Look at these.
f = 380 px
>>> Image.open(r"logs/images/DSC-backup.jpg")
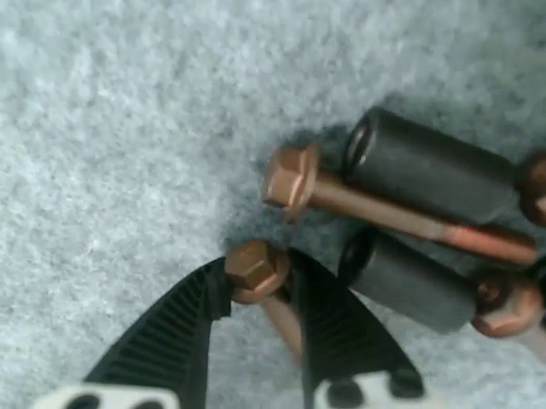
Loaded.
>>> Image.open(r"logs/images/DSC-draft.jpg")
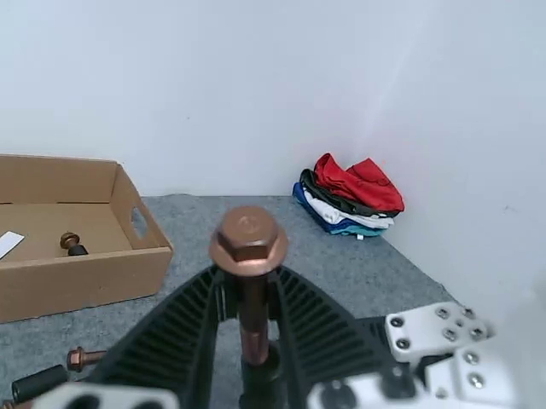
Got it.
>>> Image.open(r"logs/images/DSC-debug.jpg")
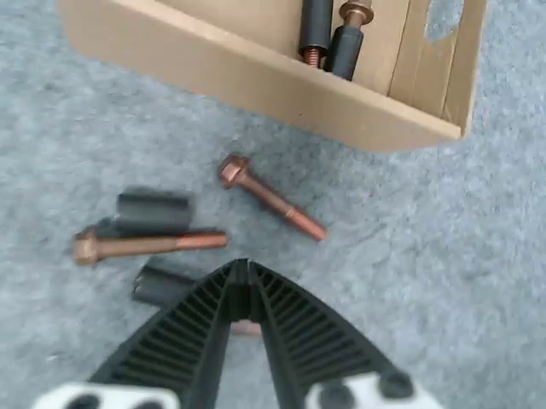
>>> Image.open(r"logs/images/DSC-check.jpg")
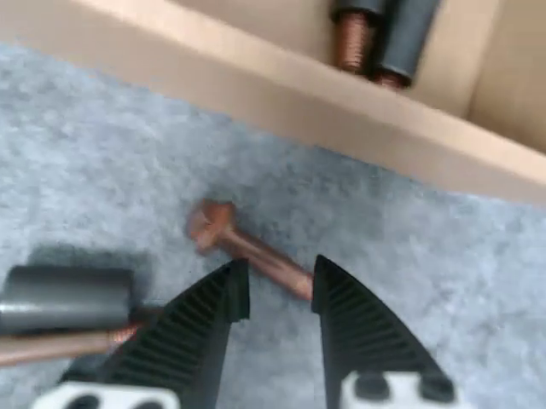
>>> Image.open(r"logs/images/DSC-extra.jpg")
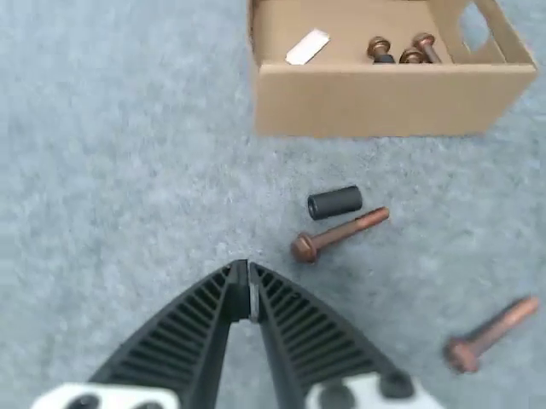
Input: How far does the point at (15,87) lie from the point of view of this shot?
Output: The point at (15,87) is at a depth of 31.4 cm.
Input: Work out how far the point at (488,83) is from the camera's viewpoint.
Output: From where the picture was taken, the point at (488,83) is about 26.2 cm away.
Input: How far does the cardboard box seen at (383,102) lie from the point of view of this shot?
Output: The distance between the lens and the cardboard box seen at (383,102) is 27.3 cm.
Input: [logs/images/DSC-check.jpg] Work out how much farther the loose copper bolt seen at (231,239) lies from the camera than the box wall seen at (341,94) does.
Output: The depth gap between the box wall seen at (341,94) and the farther loose copper bolt seen at (231,239) is 5.5 cm.
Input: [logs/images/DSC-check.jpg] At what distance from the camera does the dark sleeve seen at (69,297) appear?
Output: The range from the camera to the dark sleeve seen at (69,297) is 11.3 cm.
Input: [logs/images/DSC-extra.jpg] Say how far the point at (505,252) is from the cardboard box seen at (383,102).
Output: Measured point to point, the point at (505,252) and the cardboard box seen at (383,102) are 13.4 cm apart.
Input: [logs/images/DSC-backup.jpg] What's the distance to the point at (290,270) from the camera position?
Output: The point at (290,270) is at a depth of 10.6 cm.
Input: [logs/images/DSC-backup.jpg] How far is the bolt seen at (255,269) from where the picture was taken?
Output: The z-distance from the camera to the bolt seen at (255,269) is 10.1 cm.
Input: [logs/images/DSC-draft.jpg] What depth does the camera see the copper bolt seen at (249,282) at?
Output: Looking through the camera, the copper bolt seen at (249,282) is about 11.8 cm away.
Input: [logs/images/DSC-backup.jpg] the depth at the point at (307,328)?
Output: The camera sees the point at (307,328) at a depth of 9.2 cm.
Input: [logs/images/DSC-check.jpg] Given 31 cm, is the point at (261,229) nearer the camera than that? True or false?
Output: true
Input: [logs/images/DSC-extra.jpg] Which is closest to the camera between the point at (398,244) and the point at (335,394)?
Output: In the depth comparison of the point at (398,244) and the point at (335,394), the closer one is the point at (335,394).
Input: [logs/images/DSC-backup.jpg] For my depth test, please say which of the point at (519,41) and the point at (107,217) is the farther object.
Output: Out of the point at (519,41) and the point at (107,217), the one further from the camera is the point at (107,217).
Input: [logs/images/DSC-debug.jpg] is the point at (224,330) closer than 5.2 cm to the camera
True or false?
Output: false
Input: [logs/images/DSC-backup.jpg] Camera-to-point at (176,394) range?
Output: The point at (176,394) has a depth from the camera of 7.7 cm.
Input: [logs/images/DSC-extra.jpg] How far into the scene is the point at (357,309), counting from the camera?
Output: From the lens, the point at (357,309) is about 24.0 cm away.
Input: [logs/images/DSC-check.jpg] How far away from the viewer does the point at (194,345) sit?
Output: From where the picture was taken, the point at (194,345) is about 9.3 cm away.
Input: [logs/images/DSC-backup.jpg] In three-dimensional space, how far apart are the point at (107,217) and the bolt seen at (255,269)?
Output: The real-world distance between the point at (107,217) and the bolt seen at (255,269) is approximately 4.9 cm.
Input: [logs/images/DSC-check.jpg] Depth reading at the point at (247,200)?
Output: The z-distance from the camera to the point at (247,200) is 13.9 cm.
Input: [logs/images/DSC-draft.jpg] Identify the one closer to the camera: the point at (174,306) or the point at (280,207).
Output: Of the point at (174,306) and the point at (280,207), the lower depth value goes to the point at (174,306).
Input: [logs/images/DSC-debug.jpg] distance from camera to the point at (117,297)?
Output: The camera's distance to the point at (117,297) comes out to 19.6 cm.
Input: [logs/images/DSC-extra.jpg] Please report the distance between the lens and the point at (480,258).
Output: The picture puts the point at (480,258) at a depth of 26.2 cm.
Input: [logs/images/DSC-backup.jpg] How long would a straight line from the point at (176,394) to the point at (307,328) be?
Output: The estimated distance from the point at (307,328) to the point at (176,394) is 3.2 cm.
